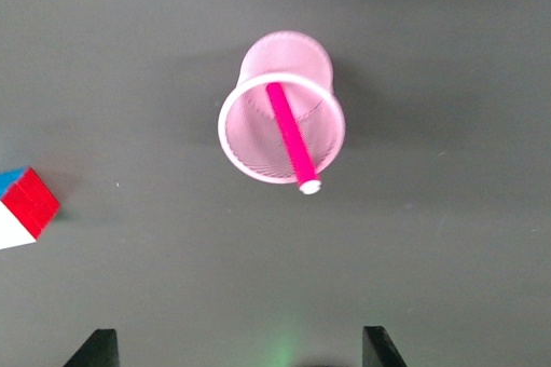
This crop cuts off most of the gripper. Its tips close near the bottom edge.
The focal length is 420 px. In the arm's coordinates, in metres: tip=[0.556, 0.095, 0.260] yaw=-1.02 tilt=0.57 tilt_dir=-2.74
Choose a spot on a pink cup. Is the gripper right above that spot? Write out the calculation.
Pink cup: pixel (280, 111)
Spot straight below the gripper: (277, 122)
Gap right in the image ≈ 0.002 m
Gap up in the image ≈ 0.006 m
Image right, in the arm's axes = (cos(yaw), sin(yaw)) = (cos(-1.02), sin(-1.02)) = (0.523, -0.852)
Image up, in the arm's axes = (-sin(yaw), cos(yaw)) = (0.852, 0.523)
Move = gap right × image right + gap up × image up = 0.002 × (0.523, -0.852) + 0.006 × (0.852, 0.523) = (0.006, 0.001) m
Goal = tip + move = (0.556, 0.095) + (0.006, 0.001) = (0.562, 0.096) m
Distance to move = √(0.006² + 0.001²) = 0.006 m
Lined up (within 0.02 m)? 0.006 < 0.02, so yes
